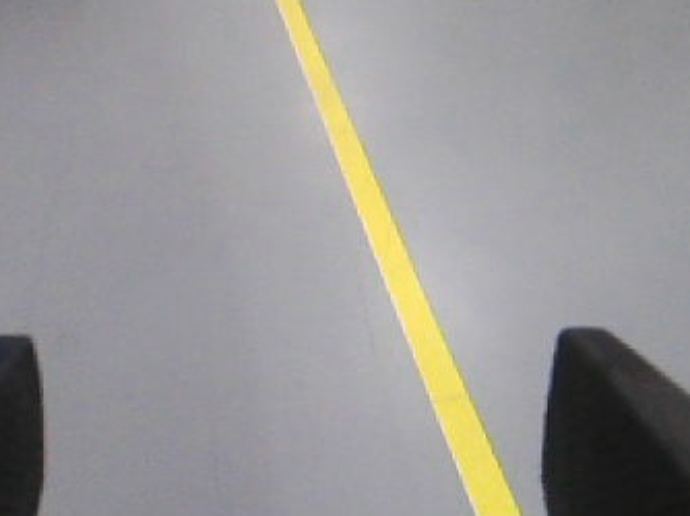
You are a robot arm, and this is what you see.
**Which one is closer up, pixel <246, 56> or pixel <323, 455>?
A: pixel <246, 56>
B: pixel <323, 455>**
B

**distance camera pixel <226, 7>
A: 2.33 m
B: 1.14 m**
A

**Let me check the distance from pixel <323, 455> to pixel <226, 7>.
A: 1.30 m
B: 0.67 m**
A

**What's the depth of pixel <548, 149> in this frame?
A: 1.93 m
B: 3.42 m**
A

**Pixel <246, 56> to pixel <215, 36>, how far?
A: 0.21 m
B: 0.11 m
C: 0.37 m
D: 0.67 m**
B

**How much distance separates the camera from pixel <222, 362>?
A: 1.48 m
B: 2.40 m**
A

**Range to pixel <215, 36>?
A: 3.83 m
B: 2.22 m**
B

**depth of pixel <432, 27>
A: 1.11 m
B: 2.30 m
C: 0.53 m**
B

